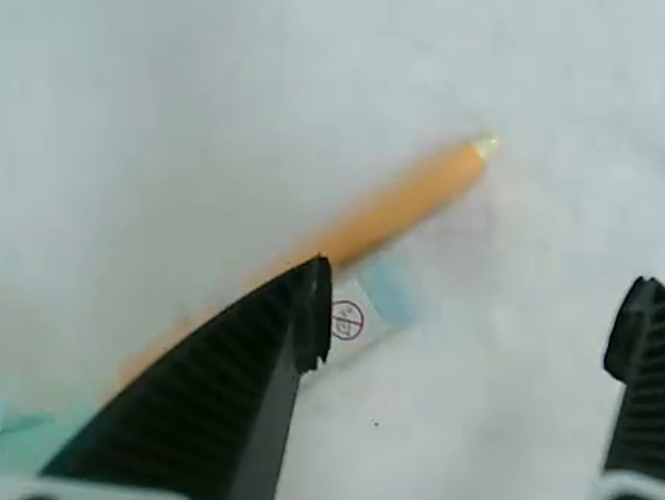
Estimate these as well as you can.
Where along the depth axis is the yellow pen at (385, 210), counting from the camera?
19.2cm.

the camera and the spot at pixel (460, 217) less than 41cm apart?
Yes.

Give the 3D distance separating the yellow pen at (385, 210) and the spot at pixel (402, 187).
0.8cm.

am i right that the spot at pixel (210, 204) is further from camera than the spot at pixel (645, 236)
Yes.

